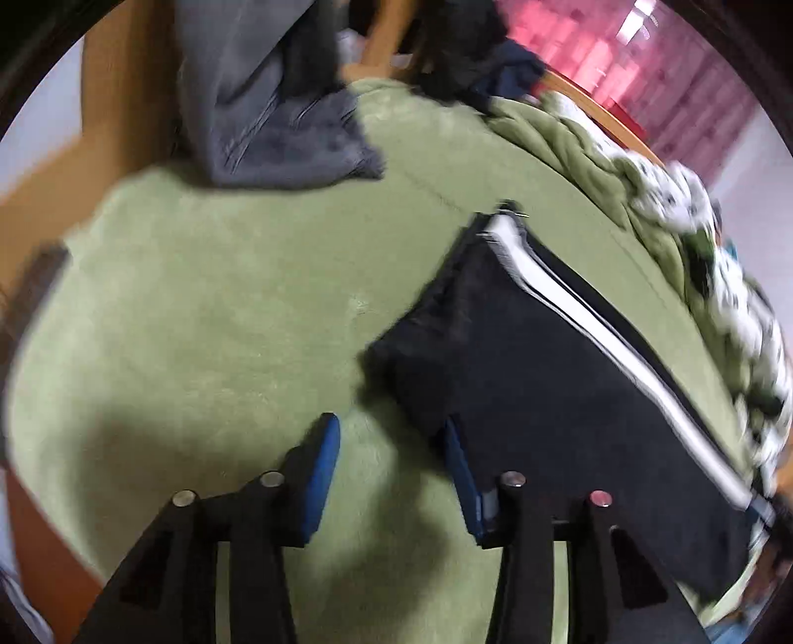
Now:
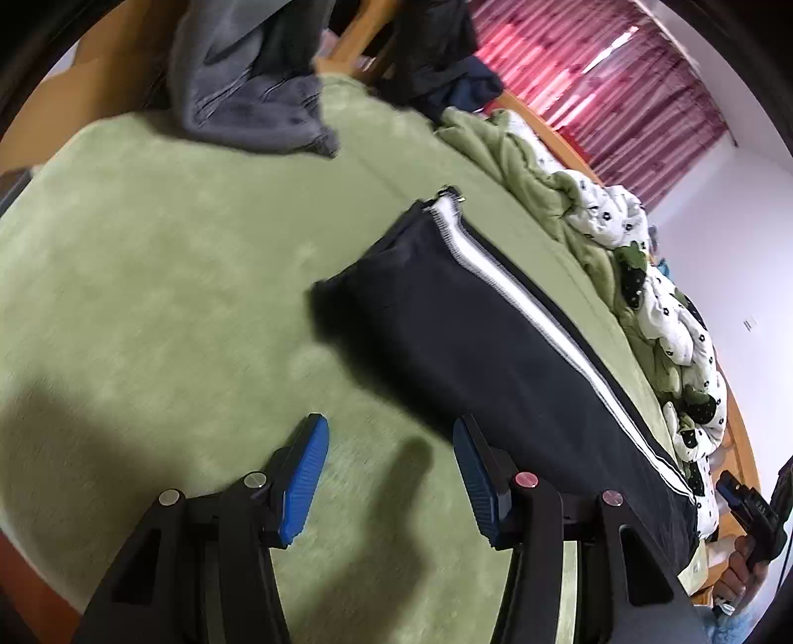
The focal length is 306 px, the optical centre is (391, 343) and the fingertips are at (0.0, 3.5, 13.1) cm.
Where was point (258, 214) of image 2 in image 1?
[306, 269]
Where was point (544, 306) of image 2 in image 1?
[611, 325]
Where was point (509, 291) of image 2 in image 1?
[575, 315]
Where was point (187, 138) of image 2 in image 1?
[221, 187]
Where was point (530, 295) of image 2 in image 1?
[596, 315]
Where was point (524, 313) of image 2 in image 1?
[591, 337]
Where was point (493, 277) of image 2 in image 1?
[559, 303]
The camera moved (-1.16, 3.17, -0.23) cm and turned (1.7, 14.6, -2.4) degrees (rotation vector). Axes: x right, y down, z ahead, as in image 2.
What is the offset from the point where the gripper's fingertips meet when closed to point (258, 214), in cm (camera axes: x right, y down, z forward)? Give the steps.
In image 1: (306, 269)
Lens distortion: too large to triangulate
Depth by eye ≈ 14.6 cm
Right of the camera ≈ -7.3 cm
Down from the camera ≈ -7.1 cm
Offset = (right, down, depth) - fingertips = (-7.3, -7.1, 14.6) - (0.0, 3.5, 13.1) = (-7.3, -10.6, 1.5) cm
Would closing now pinch that exact spot? no
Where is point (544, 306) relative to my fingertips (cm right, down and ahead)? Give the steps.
In image 1: (611, 325)
Lens distortion: too large to triangulate
Depth by eye ≈ 29.0 cm
Right of the camera ≈ 16.1 cm
Down from the camera ≈ -3.9 cm
Offset = (right, down, depth) - fingertips = (16.1, -3.9, 29.0) - (0.0, 3.5, 13.1) = (16.1, -7.4, 15.9) cm
Would closing now pinch that exact spot? no
